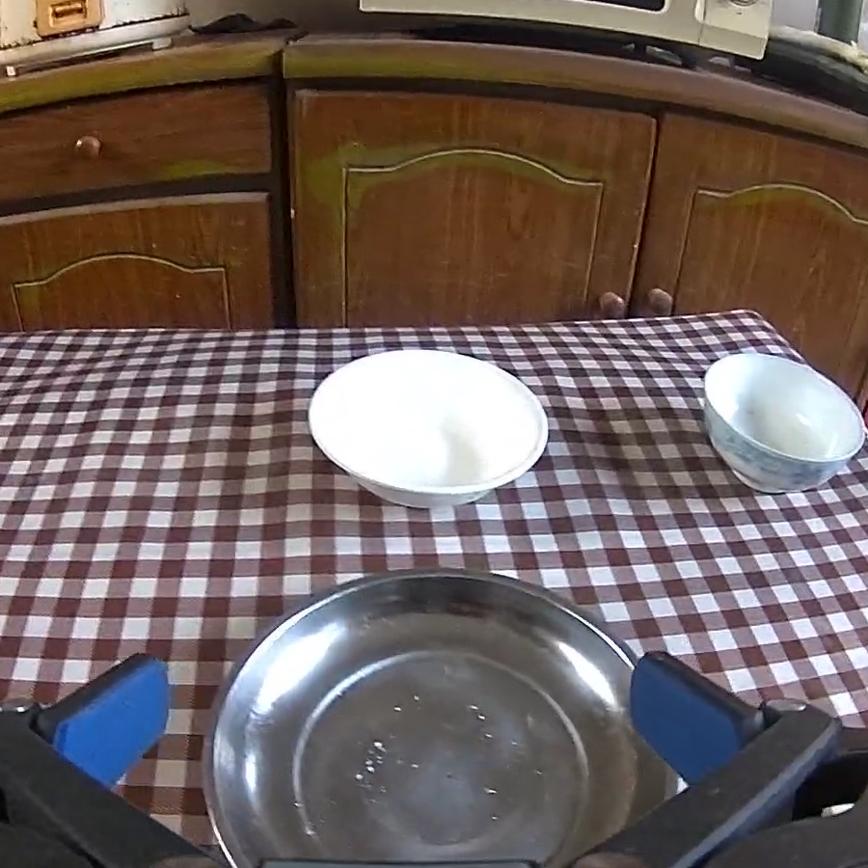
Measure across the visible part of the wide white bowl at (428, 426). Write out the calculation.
Real size ≈ 15.4 cm
Edges: (310, 428), (549, 428)
Size in the image = 549 - 310 = 239 px
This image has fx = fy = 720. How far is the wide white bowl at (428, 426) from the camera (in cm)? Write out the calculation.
Depth = focal length * real size / size in the image = 720 * 15.4 / 239 = 46.4 cm
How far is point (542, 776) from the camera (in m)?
0.323
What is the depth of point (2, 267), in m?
0.727
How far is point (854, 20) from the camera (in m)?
0.705
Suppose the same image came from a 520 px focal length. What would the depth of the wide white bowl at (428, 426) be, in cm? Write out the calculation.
Depth = focal length * real size / size in the image = 520 * 15.4 / 239 = 33.5 cm
